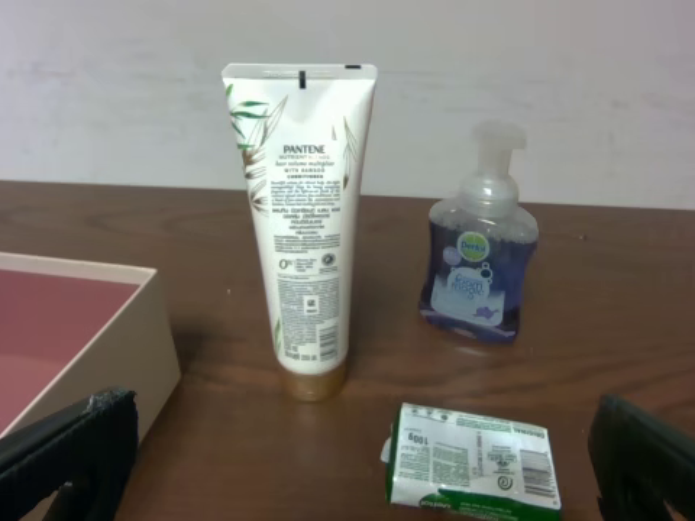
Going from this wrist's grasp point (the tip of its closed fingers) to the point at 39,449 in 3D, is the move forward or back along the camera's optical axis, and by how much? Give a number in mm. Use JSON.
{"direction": "back", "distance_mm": 25}

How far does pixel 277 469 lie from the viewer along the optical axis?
0.273m

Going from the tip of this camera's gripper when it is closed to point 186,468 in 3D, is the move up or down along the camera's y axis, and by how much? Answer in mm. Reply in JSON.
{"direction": "down", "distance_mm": 86}

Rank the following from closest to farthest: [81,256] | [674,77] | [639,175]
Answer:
[81,256], [674,77], [639,175]

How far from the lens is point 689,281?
45.1 cm

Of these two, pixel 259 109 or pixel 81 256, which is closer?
pixel 259 109

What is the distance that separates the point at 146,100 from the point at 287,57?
0.183 m

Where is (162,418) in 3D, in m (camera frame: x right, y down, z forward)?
(-0.118, 0.102, 0.303)

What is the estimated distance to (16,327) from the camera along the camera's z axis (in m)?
0.327

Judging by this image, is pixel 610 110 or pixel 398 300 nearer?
pixel 398 300

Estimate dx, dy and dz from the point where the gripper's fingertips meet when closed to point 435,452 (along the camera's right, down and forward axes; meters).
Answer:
(0.045, 0.068, 0.154)

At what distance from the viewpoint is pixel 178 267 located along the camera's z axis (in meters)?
0.458

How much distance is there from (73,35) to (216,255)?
1.035ft

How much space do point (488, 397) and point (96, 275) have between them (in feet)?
0.879

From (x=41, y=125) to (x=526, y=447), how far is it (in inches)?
25.76

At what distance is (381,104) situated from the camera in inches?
21.60

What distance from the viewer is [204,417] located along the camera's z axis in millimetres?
304

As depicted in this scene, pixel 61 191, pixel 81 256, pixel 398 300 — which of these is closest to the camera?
pixel 398 300

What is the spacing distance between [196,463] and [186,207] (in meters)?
0.367

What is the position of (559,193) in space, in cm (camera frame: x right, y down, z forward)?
(26.9, -8.5, 58.8)

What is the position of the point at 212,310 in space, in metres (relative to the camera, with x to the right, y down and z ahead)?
(-0.115, 0.042, 0.402)

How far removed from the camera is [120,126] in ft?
1.931

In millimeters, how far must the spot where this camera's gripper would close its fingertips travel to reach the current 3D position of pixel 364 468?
199

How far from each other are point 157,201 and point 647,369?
543 mm

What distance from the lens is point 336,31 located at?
51.2 centimetres

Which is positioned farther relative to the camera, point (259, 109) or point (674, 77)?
point (674, 77)

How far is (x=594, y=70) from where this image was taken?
50.8 centimetres
